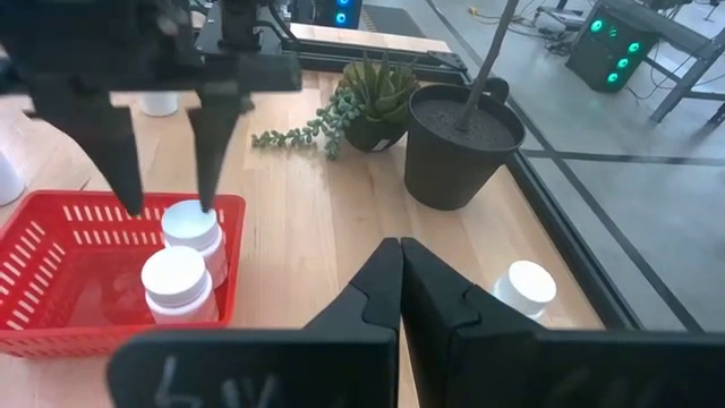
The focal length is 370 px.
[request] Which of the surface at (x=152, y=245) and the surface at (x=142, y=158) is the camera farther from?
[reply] the surface at (x=142, y=158)
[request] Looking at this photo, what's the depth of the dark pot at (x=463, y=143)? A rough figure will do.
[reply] roughly 36 cm
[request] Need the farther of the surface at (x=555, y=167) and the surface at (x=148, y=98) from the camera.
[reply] the surface at (x=555, y=167)
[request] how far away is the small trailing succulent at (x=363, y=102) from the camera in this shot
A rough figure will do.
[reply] roughly 41 cm
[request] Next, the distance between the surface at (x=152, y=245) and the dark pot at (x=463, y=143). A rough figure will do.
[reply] roughly 30 cm
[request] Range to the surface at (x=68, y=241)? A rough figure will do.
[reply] roughly 29 cm
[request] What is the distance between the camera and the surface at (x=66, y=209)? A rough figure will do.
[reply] roughly 28 cm
